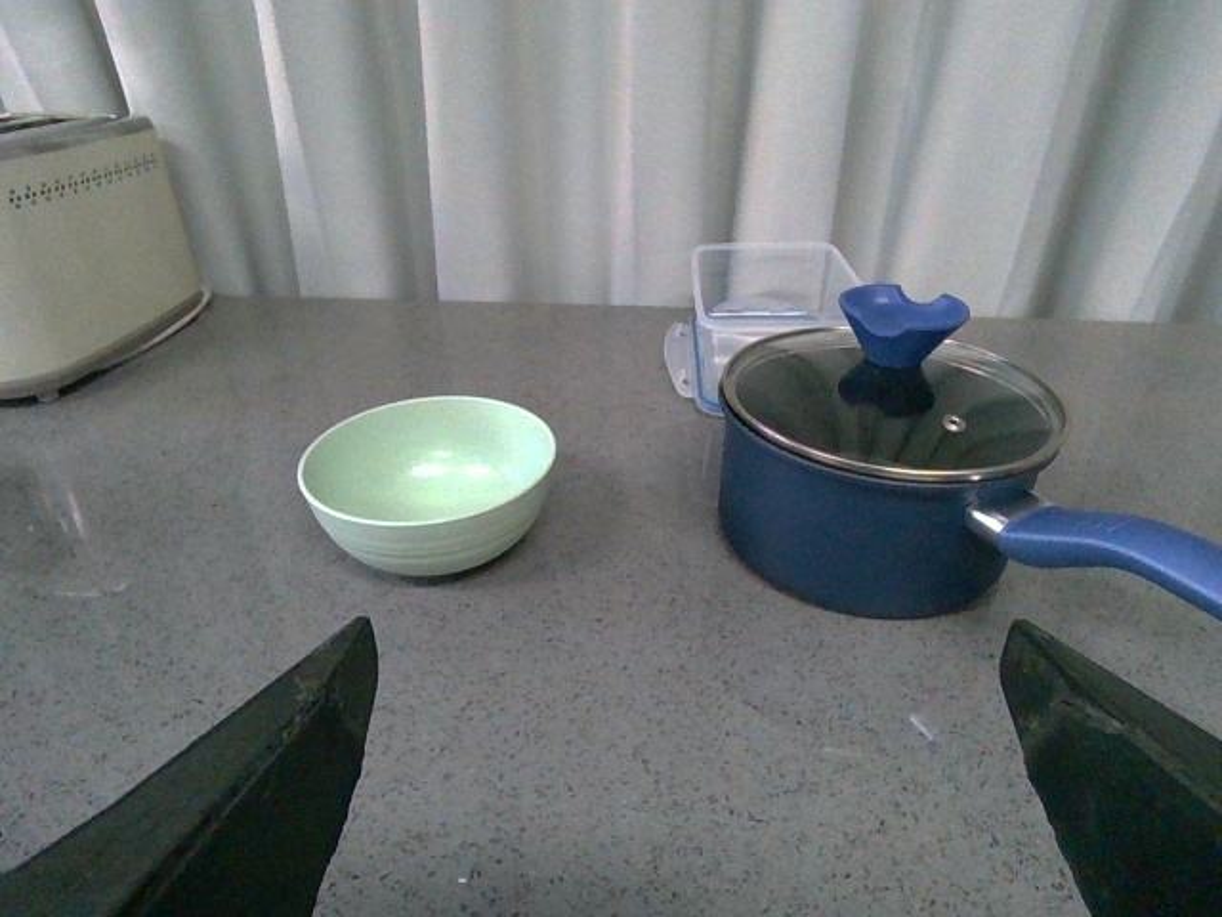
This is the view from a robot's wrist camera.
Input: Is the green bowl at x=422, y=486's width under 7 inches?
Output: Yes.
